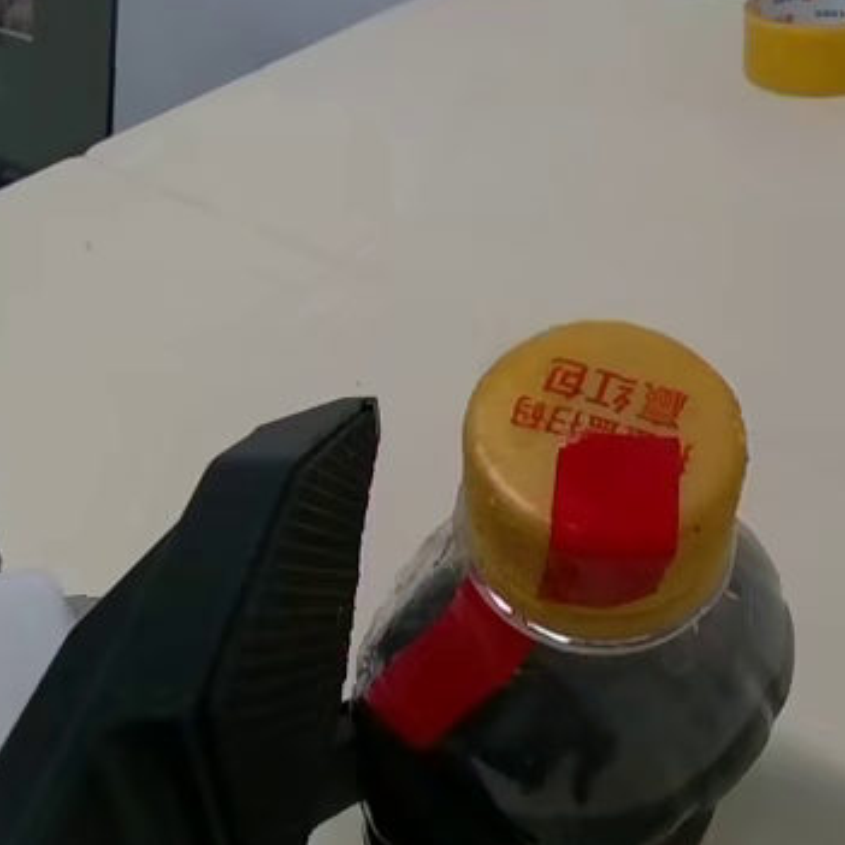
Side to side, the width of the yellow cap @ [583, 379] is about 3 centimeters.
Going straight from the bottle @ [578, 660] to the yellow cap @ [583, 379] covers 3 centimeters.
